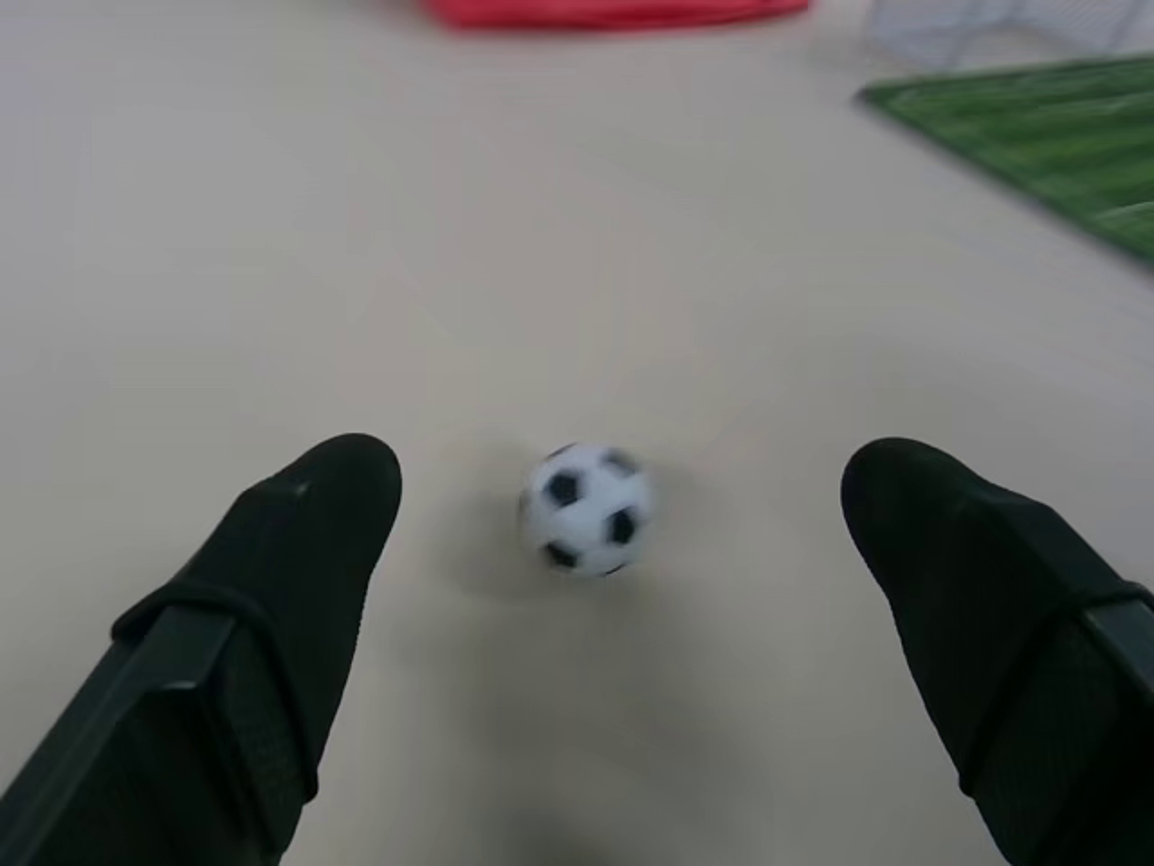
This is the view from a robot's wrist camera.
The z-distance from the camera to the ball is 11.7 cm.
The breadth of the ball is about 2.1 cm.
